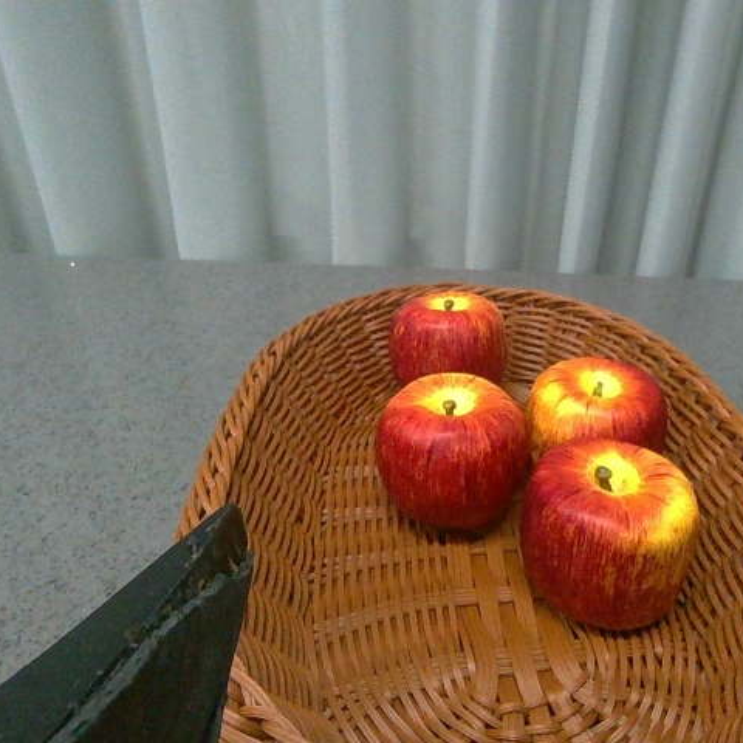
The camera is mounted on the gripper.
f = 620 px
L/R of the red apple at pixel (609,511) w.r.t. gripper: Right
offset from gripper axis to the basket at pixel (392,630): Left by 2.7 cm / down by 13.7 cm
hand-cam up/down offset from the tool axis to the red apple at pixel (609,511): Down by 8.2 cm
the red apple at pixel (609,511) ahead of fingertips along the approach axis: 9.1 cm
